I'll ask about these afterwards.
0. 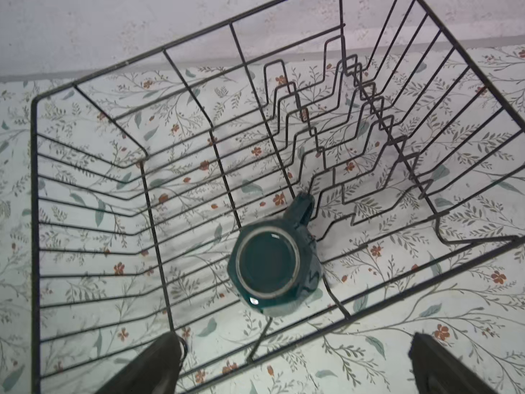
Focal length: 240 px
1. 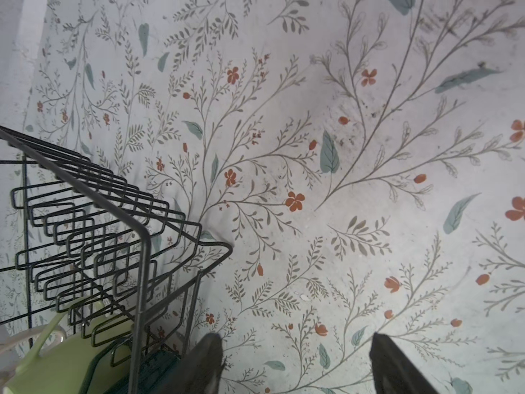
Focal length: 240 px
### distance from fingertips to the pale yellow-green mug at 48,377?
310mm away.

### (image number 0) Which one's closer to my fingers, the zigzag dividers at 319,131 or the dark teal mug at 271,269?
The dark teal mug is the closer one.

